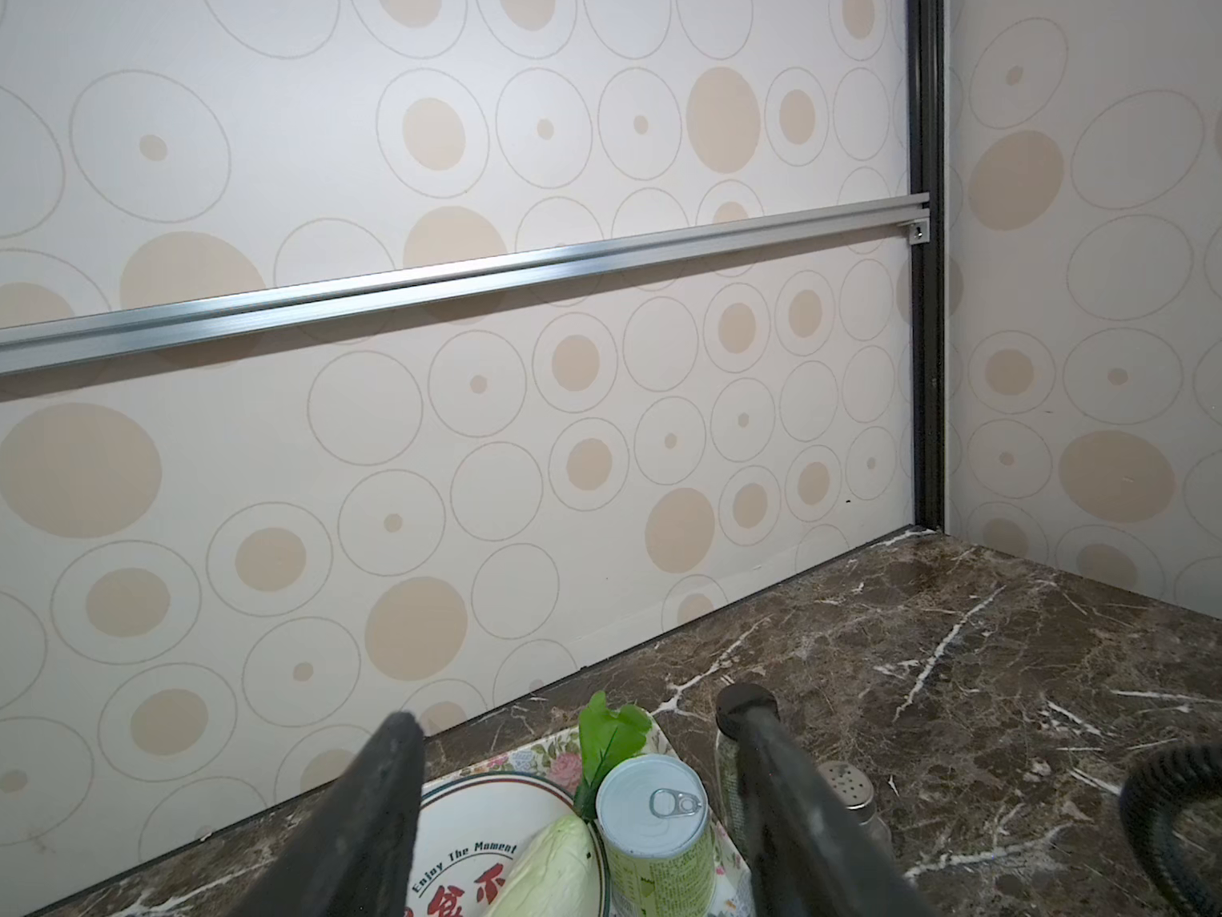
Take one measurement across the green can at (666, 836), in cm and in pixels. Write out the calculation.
True span ≈ 6.6 cm
Edges: (605, 845), (709, 831)
Span in pixels = √((709 − 605)² + (845 − 831)²) = 105 px
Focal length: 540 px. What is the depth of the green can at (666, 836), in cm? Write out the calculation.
Depth = focal length × true span / span in pixels = 540 × 6.6 / 105 = 33.9 cm
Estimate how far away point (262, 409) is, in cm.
48.6
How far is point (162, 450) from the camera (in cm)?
46.0
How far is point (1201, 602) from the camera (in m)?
0.586
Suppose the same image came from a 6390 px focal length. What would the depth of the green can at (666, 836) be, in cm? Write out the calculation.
Depth = focal length × true span / span in pixels = 6390 × 6.6 / 105 = 401.7 cm
